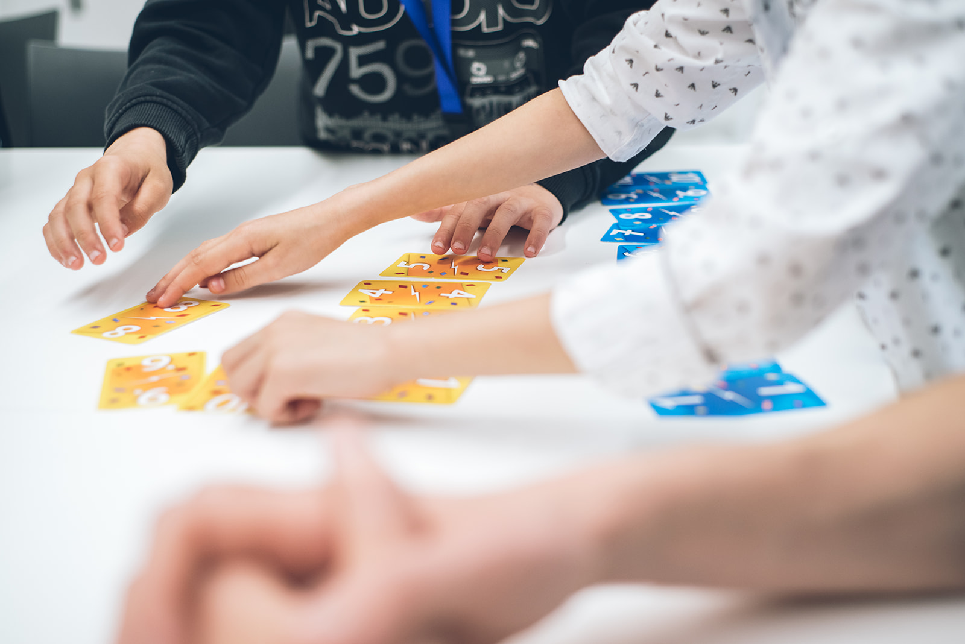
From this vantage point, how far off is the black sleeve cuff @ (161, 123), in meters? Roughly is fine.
The camera is 0.60 m from the black sleeve cuff @ (161, 123).
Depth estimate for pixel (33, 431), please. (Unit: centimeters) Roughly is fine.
The depth is 38 cm.
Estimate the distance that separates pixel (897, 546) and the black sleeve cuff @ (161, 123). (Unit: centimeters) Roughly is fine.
Just about 53 cm.
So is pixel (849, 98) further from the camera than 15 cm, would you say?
Yes
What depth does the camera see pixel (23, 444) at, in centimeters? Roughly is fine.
The depth is 37 cm.
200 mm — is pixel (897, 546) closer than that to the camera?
No
